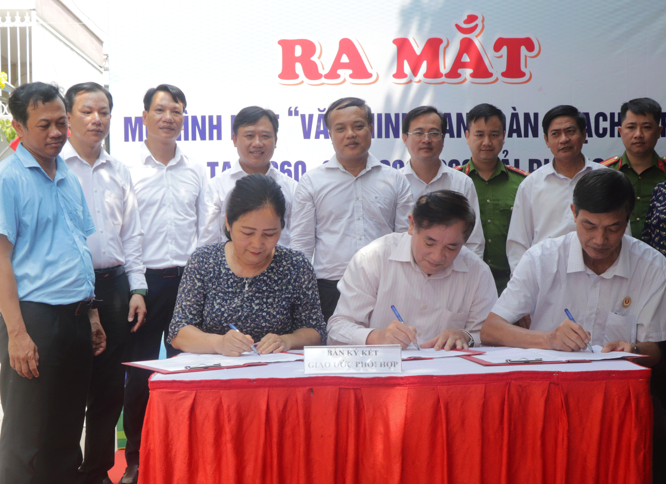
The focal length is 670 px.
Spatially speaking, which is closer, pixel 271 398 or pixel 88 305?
pixel 271 398

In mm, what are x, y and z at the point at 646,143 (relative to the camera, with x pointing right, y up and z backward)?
(1641, 515, -3484)

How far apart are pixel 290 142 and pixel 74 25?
7.53 metres

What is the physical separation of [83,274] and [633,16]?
10.8 ft

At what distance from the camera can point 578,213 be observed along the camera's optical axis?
2.38 metres

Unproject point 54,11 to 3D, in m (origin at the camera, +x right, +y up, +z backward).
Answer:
(-3.72, 3.08, -9.20)

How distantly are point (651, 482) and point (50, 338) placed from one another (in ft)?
6.82

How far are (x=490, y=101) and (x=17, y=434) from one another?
295 centimetres

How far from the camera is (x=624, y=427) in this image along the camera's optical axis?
6.00 ft

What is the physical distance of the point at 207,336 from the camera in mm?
2309

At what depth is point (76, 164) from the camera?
3136mm

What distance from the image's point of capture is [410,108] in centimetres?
391

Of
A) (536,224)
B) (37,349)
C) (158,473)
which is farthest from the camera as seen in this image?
(536,224)

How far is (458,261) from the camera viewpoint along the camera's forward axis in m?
2.60

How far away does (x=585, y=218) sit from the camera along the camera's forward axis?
7.69 ft

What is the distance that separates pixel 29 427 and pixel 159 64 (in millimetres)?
2195

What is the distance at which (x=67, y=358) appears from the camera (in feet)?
8.60

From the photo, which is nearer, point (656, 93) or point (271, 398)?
point (271, 398)

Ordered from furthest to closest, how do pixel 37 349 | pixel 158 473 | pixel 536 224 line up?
pixel 536 224
pixel 37 349
pixel 158 473

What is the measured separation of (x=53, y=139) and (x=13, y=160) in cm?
16

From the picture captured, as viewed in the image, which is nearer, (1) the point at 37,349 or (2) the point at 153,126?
(1) the point at 37,349

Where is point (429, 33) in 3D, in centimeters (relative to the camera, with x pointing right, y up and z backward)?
(56, 120, -388)

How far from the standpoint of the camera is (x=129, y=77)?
3.87 metres
